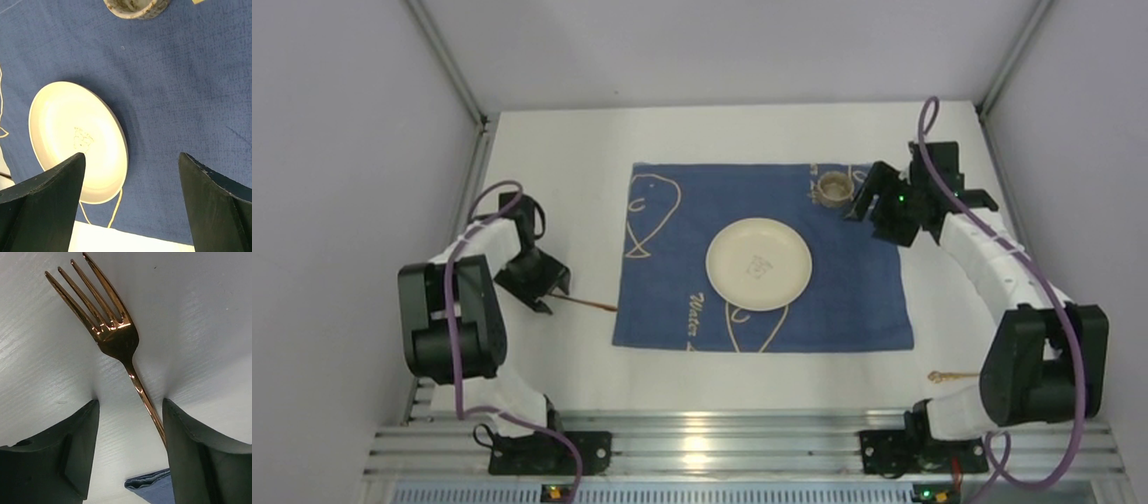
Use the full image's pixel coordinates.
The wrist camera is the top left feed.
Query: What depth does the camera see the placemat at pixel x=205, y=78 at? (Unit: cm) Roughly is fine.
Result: Close to 22 cm.
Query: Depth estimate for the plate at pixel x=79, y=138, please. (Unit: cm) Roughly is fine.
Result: 34 cm or so.
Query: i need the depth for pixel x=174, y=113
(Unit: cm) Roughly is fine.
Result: Pixel x=174, y=113 sits about 25 cm away.
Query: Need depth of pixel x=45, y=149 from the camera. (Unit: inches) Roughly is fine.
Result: Pixel x=45, y=149 sits about 15 in away.
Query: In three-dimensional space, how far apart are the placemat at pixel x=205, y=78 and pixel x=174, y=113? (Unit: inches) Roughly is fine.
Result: About 2 in.
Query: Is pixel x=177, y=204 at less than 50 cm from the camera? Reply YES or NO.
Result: YES.
